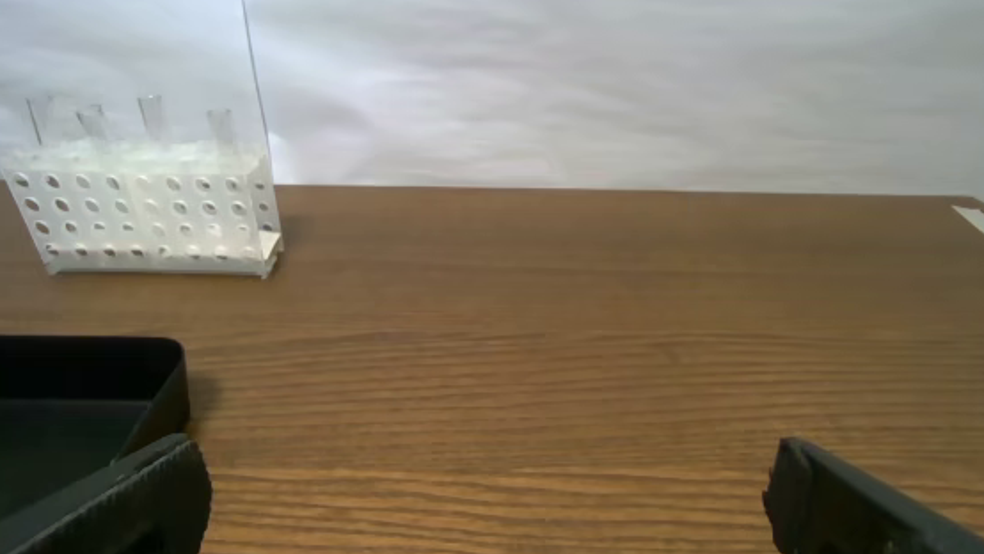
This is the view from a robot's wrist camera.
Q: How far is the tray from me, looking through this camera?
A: 33.4 centimeters
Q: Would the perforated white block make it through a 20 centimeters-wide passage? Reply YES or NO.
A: YES
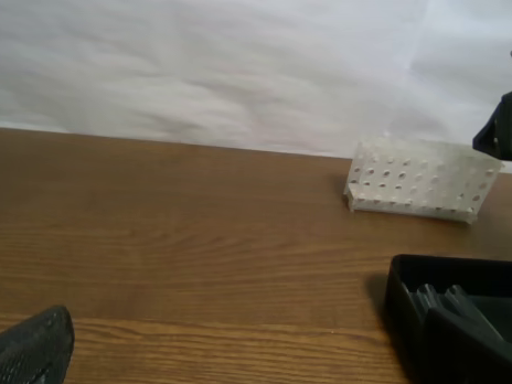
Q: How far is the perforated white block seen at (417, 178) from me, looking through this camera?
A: 46.5 centimeters
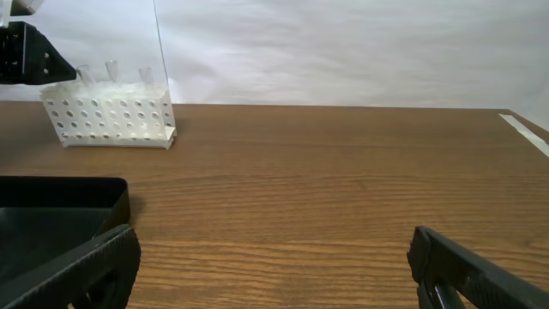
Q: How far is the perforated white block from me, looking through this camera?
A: 43.9 centimeters
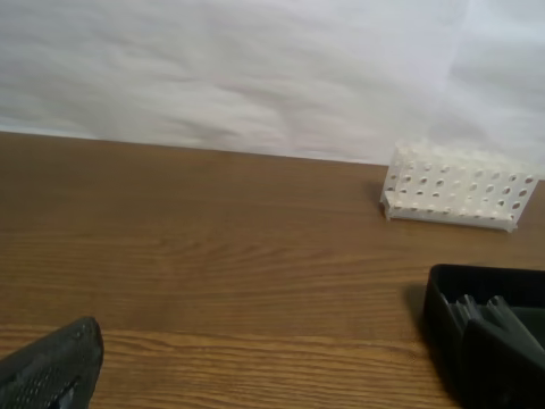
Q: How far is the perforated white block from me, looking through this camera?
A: 46.7 centimeters
